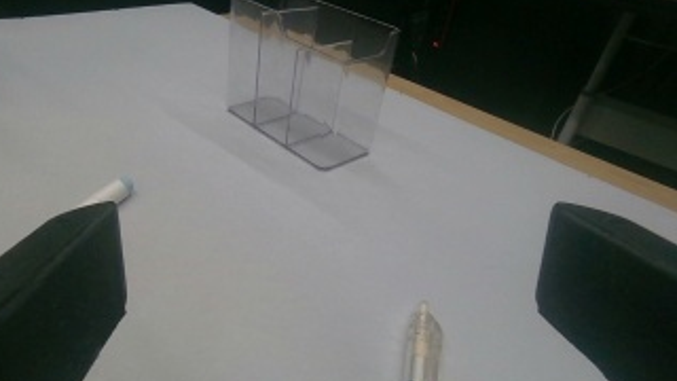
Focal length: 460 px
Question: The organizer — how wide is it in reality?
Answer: 13.1 cm

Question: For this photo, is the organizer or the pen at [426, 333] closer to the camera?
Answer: The pen

